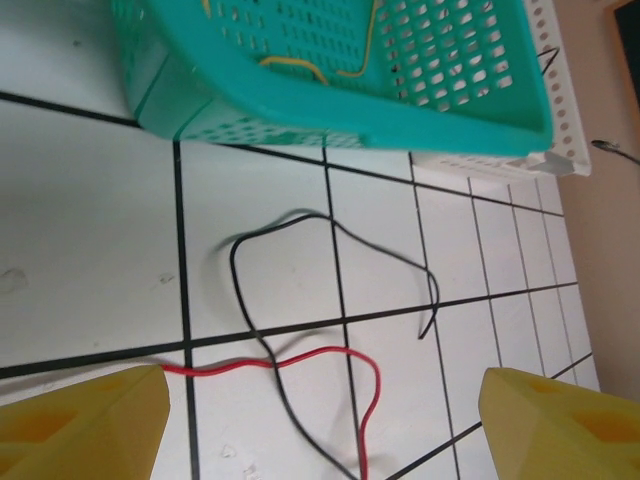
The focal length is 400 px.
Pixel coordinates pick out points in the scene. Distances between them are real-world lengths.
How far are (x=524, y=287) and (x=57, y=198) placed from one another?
44.3 cm

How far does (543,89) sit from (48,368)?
304 mm

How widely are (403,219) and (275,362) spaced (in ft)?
0.515

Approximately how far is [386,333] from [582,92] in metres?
0.602

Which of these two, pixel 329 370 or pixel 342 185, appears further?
pixel 342 185

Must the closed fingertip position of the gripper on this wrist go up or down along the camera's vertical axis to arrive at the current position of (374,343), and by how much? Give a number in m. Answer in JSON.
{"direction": "down", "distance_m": 0.031}

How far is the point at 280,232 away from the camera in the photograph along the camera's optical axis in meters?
0.222

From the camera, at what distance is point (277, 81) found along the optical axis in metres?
0.096

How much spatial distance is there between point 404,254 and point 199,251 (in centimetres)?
16.3

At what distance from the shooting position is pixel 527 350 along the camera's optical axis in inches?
16.17

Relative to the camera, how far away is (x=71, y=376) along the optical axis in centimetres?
14.4

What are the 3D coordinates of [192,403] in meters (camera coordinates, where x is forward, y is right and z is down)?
(0.171, -0.055, 0.070)

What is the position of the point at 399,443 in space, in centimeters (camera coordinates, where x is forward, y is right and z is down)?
(25.4, 5.3, 13.0)

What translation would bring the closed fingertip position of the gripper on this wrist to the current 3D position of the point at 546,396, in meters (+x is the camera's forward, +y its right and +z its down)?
(-0.018, 0.042, -0.005)

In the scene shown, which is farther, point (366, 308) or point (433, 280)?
point (433, 280)

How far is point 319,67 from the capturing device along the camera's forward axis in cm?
26.5

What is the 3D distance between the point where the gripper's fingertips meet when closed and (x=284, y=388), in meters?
0.118

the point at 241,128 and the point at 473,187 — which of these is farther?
the point at 473,187

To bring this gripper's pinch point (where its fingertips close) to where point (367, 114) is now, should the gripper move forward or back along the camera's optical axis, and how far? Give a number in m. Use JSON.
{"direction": "forward", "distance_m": 0.024}

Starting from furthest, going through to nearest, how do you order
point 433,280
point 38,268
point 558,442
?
1. point 433,280
2. point 38,268
3. point 558,442

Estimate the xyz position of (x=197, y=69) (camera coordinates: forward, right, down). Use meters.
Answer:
(0.083, -0.025, -0.036)

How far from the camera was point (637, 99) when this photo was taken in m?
0.578

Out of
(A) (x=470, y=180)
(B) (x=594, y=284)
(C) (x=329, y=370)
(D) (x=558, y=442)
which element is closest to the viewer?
(D) (x=558, y=442)

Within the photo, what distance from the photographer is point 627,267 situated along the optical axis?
58.2 cm

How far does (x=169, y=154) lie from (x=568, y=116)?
41.4 centimetres

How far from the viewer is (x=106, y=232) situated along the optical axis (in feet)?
0.528

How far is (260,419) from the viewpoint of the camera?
191 millimetres
